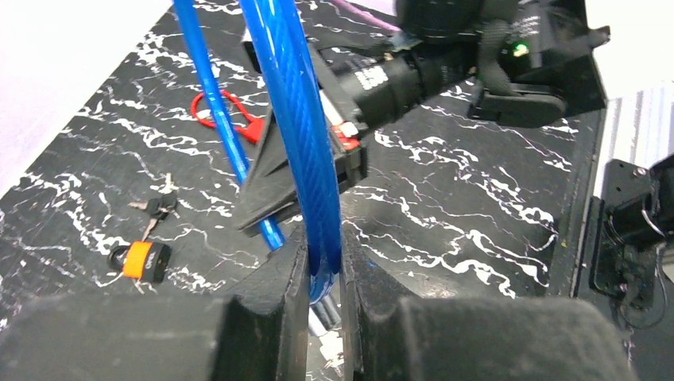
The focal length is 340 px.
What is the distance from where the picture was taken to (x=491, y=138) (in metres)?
0.508

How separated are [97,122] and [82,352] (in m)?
0.589

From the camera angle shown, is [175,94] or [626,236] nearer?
[626,236]

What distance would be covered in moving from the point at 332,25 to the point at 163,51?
0.286 meters

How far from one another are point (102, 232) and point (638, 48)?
548 mm

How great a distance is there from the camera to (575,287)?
0.427 metres

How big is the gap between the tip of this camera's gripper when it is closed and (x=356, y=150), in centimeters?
7.7

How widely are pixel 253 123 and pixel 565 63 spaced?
0.385 m

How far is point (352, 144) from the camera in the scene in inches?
8.13

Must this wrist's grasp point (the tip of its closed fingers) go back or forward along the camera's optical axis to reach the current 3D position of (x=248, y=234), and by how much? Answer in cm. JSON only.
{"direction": "forward", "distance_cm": 7.8}

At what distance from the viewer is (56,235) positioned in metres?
0.440

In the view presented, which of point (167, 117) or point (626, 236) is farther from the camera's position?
point (167, 117)

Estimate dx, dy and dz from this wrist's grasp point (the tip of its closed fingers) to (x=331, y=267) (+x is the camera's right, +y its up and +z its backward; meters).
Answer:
(0.002, -0.006, 0.036)

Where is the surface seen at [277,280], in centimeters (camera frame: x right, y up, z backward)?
(-1.3, -2.2, -8.7)

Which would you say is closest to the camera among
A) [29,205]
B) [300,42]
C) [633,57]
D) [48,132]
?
[300,42]

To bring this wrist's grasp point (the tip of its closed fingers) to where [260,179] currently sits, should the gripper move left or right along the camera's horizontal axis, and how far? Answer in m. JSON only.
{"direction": "left", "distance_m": 0.043}

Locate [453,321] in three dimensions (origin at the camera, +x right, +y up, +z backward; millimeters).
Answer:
(12, -12, -32)

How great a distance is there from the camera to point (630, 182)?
47.4cm

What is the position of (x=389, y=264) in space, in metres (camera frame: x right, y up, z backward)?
(0.074, -0.089, -0.433)

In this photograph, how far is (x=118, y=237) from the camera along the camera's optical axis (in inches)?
17.32

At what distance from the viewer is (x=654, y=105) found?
1.751 feet

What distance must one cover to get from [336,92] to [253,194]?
0.083 metres

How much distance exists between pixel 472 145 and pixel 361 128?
352 mm

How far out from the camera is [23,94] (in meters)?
0.444

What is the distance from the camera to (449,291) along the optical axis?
42.1 centimetres

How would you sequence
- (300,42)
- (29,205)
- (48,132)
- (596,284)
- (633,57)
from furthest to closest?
(48,132) → (29,205) → (596,284) → (633,57) → (300,42)

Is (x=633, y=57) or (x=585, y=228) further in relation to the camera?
(x=585, y=228)
